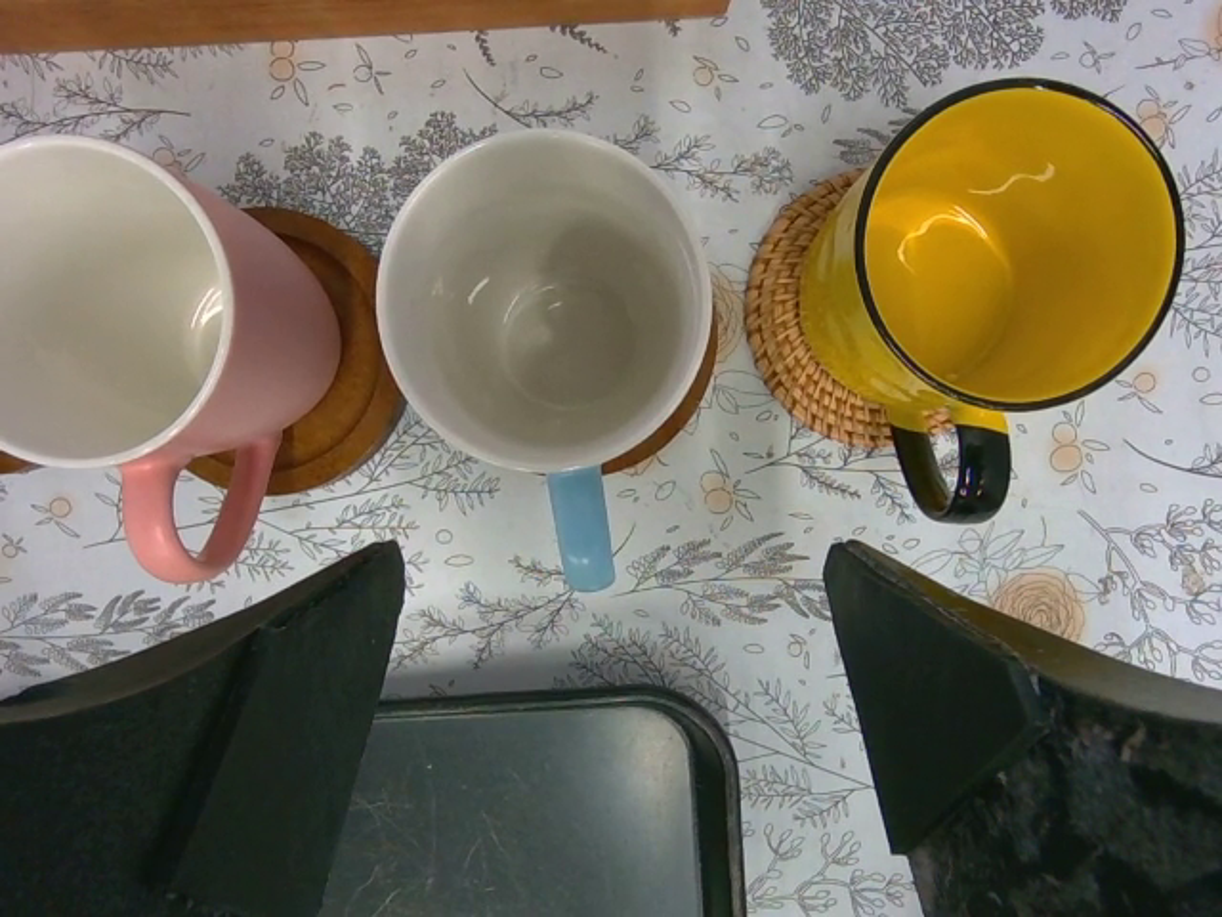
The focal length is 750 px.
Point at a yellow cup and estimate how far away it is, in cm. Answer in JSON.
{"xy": [990, 272], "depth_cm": 27.3}
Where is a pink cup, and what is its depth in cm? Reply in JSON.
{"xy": [167, 333], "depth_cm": 25.9}
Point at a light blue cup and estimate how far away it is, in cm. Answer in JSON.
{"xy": [545, 300], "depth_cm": 28.2}
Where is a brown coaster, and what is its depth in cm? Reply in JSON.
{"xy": [354, 419], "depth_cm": 28.4}
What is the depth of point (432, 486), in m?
0.296
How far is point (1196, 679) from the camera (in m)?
0.299
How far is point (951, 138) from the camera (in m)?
0.219
